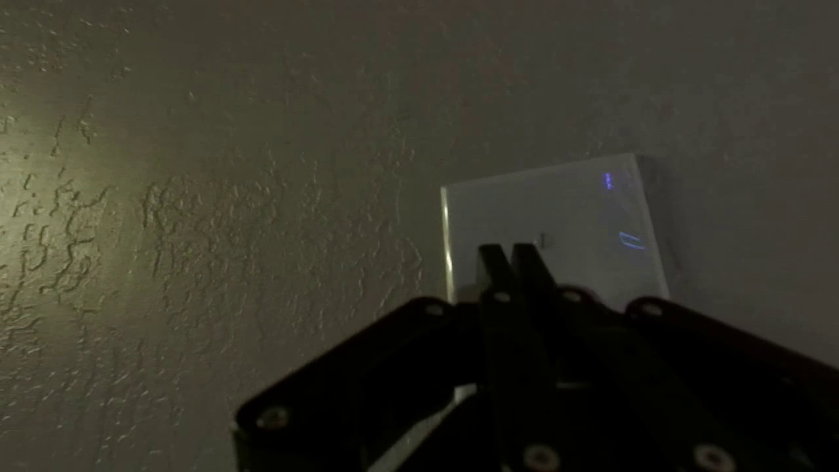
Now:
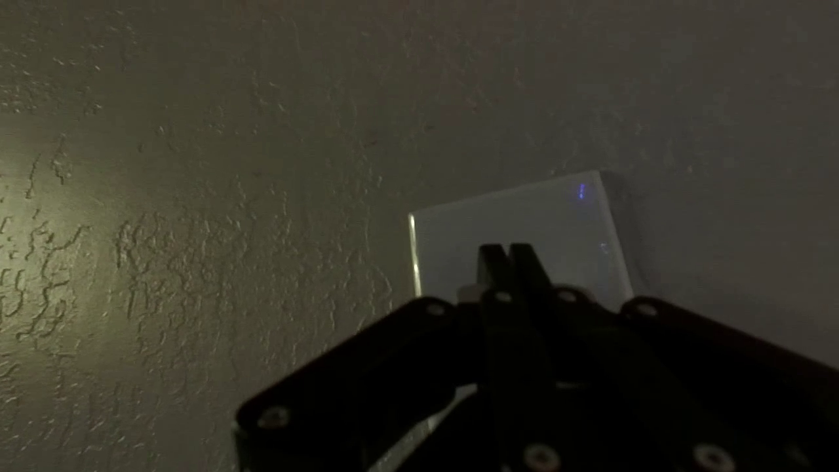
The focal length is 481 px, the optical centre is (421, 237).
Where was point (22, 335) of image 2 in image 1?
[45, 289]
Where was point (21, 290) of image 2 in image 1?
[45, 245]
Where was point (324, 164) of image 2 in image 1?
[357, 136]
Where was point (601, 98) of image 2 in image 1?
[638, 83]
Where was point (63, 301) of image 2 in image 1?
[88, 258]
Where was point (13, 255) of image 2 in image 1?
[37, 211]
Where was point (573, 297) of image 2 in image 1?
on the gripper
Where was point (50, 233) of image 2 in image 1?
[75, 191]
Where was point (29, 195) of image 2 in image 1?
[54, 153]
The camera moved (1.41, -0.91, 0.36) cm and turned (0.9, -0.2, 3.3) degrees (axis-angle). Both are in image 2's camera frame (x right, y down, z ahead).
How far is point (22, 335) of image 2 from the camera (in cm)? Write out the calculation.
In image 1: (45, 289)
Lens distortion: small
Corrected for the turn = (45, 289) rotated by (-0.9, 0.2, -3.3) degrees = (51, 318)
Disparity in x = 51 − 22 = 29 px
Pixels from centre = 51 − 421 = -370 px
Depth = (focal length × move right − pixels from centre × move ahead) ÷ disparity = (481 × 1.41 − (-370) × 0.36) ÷ 29 = (678.21 − (-133.2)) ÷ 29 = 811.41 ÷ 29 = 28.0 cm
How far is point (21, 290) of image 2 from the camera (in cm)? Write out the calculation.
In image 1: (45, 245)
Lens distortion: small
Corrected for the turn = (45, 245) rotated by (-0.9, 0.2, -3.3) degrees = (49, 274)
Disparity in x = 49 − 21 = 28 px
Pixels from centre = 49 − 421 = -372 px
Depth = (focal length × move right − pixels from centre × move ahead) ÷ disparity = (481 × 1.41 − (-372) × 0.36) ÷ 28 = (678.21 − (-133.92)) ÷ 28 = 812.13 ÷ 28 = 29.0 cm
